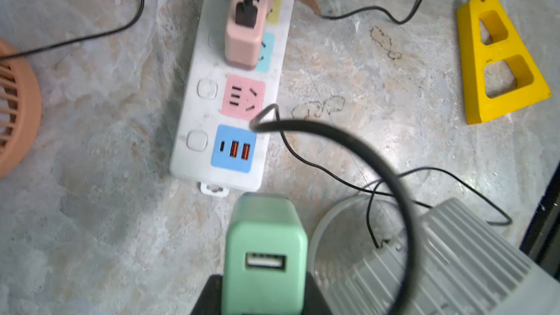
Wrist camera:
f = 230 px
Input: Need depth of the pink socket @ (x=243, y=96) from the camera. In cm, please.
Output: Roughly 19.8 cm from the viewpoint.
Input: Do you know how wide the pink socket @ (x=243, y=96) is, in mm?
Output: 33 mm, roughly.
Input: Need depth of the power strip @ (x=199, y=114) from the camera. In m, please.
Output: 0.192 m, roughly.
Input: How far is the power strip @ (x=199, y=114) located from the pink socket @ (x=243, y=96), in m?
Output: The distance is about 0.040 m.
